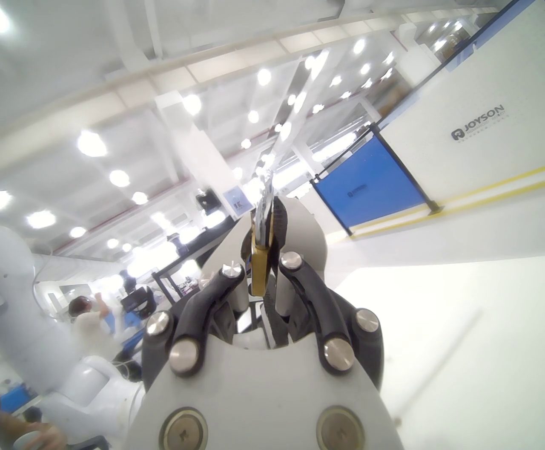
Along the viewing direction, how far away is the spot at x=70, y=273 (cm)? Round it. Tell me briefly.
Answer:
411 cm.
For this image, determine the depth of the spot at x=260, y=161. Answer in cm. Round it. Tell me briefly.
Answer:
The spot at x=260, y=161 sits about 560 cm away.
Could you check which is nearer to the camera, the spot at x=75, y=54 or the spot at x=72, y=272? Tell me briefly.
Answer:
Closer: the spot at x=75, y=54
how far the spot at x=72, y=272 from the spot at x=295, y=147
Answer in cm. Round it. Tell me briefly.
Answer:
Around 595 cm.
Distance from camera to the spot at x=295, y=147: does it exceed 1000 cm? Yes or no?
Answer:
No.
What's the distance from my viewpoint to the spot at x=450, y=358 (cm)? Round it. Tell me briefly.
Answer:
About 27 cm.
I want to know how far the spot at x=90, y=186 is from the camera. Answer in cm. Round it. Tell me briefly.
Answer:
Close to 312 cm.
